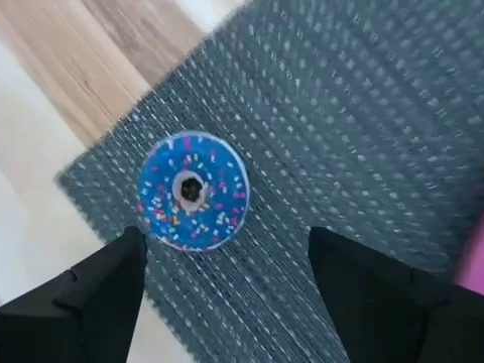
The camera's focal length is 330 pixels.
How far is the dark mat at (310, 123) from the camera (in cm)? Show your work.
True span ≈ 13.8 cm
Endpoints: (228, 20), (428, 270)
Apparent span = √((428 − 228)² + (270 − 20)²) = 320 px
Distance = focal length × true span ÷ apparent span = 330 × 13.8 ÷ 320 = 14.2 cm
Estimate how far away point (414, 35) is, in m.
0.135
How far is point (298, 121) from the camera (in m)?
0.143
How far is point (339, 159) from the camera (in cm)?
14.1
